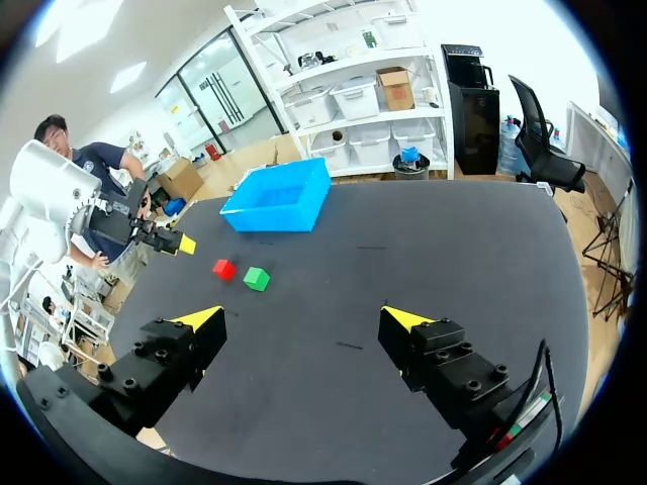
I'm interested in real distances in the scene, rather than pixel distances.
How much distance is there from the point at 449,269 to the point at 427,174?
1153 mm

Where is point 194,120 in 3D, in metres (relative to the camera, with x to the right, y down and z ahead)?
(-2.482, -2.451, 3.566)

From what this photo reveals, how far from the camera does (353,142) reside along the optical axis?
1.403 m

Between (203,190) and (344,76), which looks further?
(203,190)

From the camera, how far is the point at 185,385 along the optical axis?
5.5 cm

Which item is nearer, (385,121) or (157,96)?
(385,121)

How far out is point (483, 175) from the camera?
1215 mm

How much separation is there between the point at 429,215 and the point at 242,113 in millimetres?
3954

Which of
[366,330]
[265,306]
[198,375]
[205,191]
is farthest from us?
[205,191]

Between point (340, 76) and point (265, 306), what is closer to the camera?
point (265, 306)

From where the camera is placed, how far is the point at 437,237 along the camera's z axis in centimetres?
29.9

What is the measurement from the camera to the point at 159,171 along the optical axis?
10.563 feet

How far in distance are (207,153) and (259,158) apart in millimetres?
1880

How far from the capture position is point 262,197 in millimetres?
584

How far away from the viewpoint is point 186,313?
39.0 cm

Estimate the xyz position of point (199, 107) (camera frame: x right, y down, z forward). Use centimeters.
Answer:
(-223.7, -257.2, 328.2)

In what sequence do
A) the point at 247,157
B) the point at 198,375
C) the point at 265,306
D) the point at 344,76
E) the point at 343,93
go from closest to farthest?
the point at 198,375 < the point at 265,306 < the point at 343,93 < the point at 344,76 < the point at 247,157

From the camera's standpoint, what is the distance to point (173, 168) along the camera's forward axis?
2951mm

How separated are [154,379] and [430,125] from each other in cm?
168.5

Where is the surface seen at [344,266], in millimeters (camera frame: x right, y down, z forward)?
(52, 48, 337)

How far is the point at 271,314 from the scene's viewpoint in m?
0.324

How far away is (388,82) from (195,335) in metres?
1.386

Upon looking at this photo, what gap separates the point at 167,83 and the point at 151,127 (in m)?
1.115
